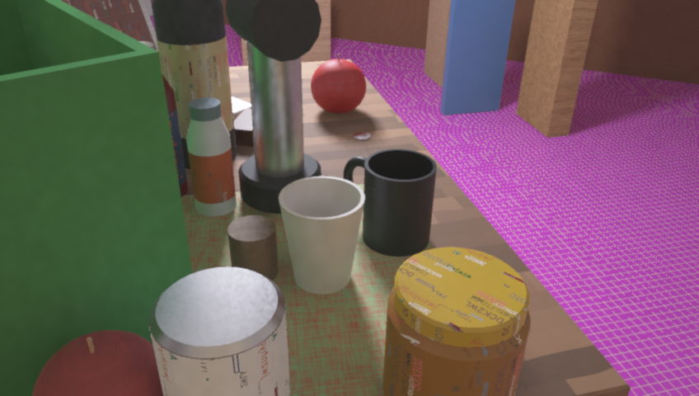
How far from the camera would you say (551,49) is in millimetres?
2328

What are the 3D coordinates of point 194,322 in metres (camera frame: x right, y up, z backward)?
(-0.082, -0.066, -0.309)

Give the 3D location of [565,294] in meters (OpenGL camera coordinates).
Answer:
(0.576, -0.258, -1.558)

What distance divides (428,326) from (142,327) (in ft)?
0.72

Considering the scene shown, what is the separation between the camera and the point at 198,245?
56.1cm

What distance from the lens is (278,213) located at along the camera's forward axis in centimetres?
61.1

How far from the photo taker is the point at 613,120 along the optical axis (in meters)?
2.62

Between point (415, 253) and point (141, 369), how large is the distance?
283 millimetres

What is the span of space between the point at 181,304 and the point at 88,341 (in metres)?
0.06

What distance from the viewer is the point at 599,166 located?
2218 millimetres

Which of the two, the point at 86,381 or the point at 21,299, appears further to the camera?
the point at 21,299

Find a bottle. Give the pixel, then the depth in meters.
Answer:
(210,158), 0.573 meters

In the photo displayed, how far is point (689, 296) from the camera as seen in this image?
156.0cm

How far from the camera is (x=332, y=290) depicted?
50.1 cm

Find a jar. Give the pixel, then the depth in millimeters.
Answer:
(455, 326), 327 millimeters

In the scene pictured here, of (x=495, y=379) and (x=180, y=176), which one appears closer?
(x=495, y=379)

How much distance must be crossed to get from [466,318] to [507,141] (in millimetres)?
2169

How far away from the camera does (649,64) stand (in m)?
3.10

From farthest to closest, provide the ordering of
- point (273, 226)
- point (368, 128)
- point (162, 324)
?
1. point (368, 128)
2. point (273, 226)
3. point (162, 324)
